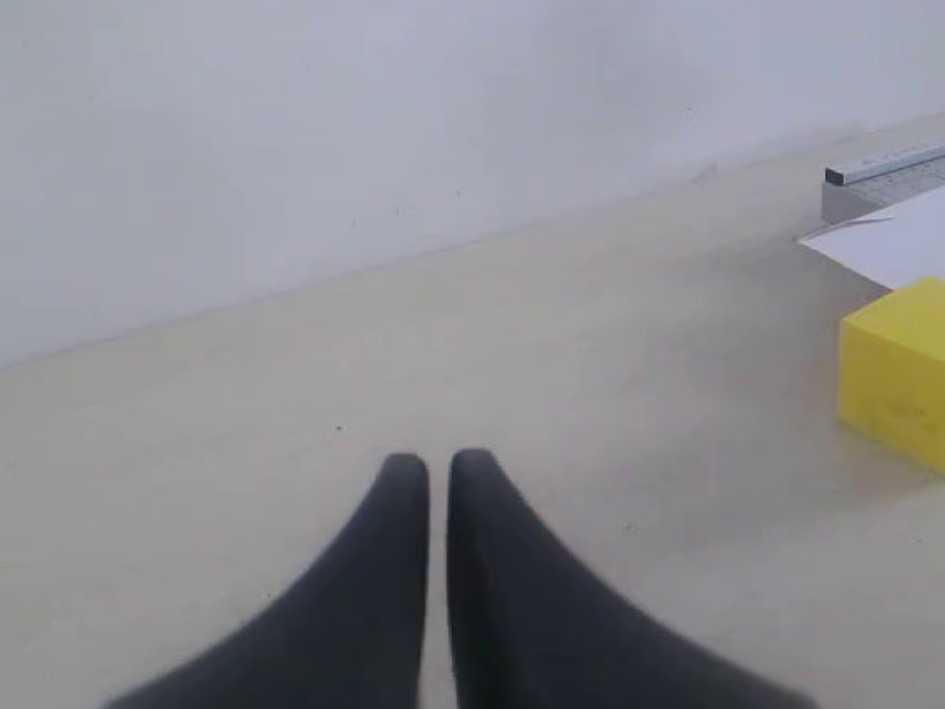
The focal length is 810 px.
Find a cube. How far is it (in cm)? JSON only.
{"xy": [912, 376], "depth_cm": 36.6}
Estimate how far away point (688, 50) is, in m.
0.674
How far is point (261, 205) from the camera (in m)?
0.650
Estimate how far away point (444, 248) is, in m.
0.703
